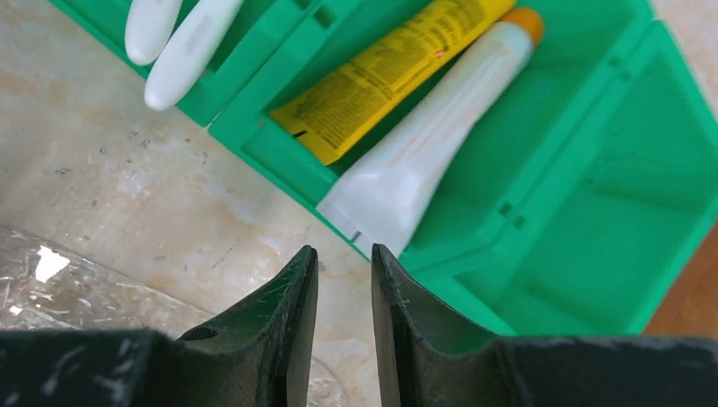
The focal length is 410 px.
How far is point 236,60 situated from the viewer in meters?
0.151

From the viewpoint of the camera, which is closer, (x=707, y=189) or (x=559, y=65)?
(x=559, y=65)

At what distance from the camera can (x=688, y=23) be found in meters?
0.316

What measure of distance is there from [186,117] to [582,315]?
25.4 centimetres

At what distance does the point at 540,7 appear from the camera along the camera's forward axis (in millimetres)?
228

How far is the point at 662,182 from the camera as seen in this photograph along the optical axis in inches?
10.43

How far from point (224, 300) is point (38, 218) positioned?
0.317 ft

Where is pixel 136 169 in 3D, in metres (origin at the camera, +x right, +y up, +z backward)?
(-0.110, 0.017, -0.201)

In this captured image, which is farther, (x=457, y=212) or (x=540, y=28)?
(x=540, y=28)

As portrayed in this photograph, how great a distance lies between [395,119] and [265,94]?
0.283 feet

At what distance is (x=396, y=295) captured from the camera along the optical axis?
0.318ft

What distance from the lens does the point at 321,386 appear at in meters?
0.255

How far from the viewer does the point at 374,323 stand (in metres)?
0.150

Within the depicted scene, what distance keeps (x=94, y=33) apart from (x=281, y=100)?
83 mm

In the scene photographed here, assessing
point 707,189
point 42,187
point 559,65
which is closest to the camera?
point 42,187

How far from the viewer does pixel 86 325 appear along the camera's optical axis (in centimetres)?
20.3

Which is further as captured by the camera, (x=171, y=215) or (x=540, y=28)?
(x=540, y=28)

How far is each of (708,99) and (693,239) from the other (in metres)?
0.177

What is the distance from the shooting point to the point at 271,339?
72 millimetres

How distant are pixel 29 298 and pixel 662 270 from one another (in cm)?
33.3

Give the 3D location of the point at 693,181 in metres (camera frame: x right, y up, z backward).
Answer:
(0.204, 0.013, -0.250)

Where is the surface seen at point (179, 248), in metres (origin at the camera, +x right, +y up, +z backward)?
(-0.094, -0.023, -0.214)

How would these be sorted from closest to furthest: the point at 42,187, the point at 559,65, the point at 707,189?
the point at 42,187 → the point at 559,65 → the point at 707,189
